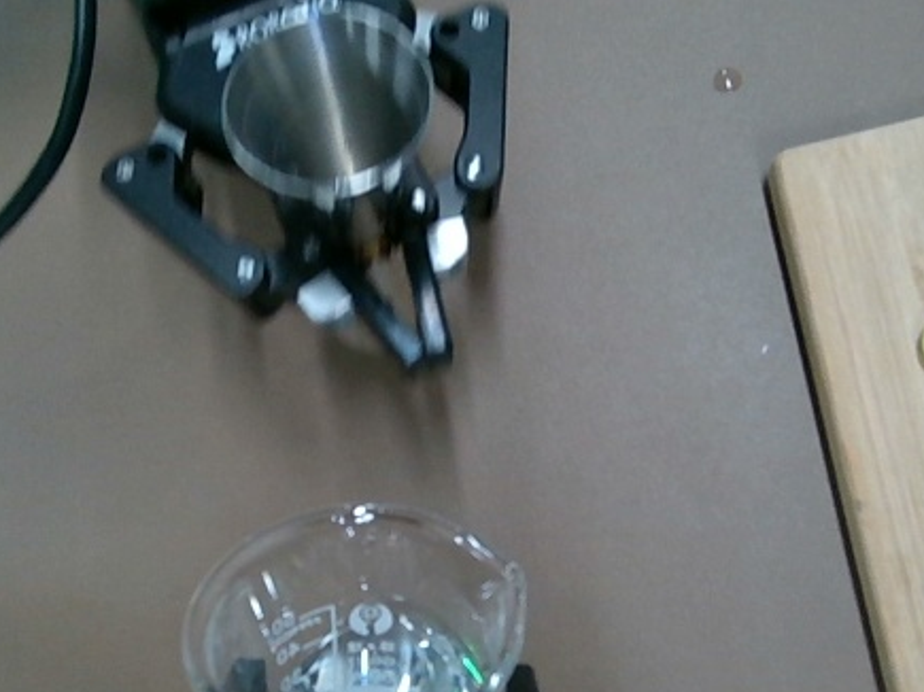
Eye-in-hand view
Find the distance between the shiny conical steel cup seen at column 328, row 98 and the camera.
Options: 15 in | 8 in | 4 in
8 in

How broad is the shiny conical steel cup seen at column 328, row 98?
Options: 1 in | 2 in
2 in

